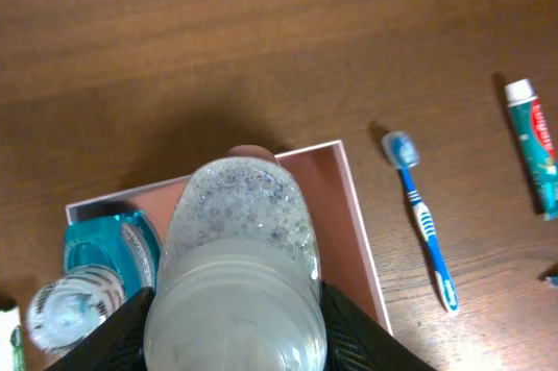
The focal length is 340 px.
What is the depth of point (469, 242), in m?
0.34
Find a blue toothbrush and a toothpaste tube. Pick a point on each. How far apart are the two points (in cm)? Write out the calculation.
Blue toothbrush: at (397, 142), depth ≈ 32.2 cm
Toothpaste tube: at (529, 121), depth ≈ 33.7 cm
Gap in the image plane ≈ 14.3 cm
Depth gap = 33.7 − 32.2 = 1.5 cm
Straight-line distance = √(gap in the image plane² + depth gap²) = √(14.3² + 1.5²) = 14.4 cm
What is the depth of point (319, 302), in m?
0.09
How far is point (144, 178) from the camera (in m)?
0.32
